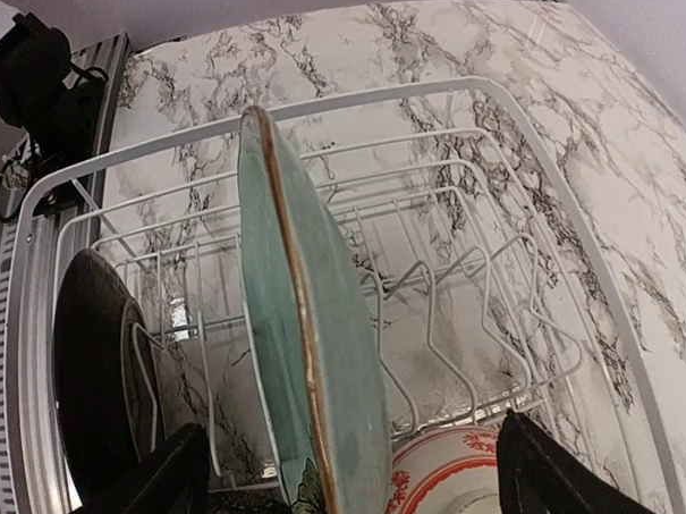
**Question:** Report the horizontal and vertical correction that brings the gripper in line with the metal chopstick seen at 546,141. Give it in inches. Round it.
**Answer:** I don't see a metal chopstick.

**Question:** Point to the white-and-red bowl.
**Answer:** 447,479

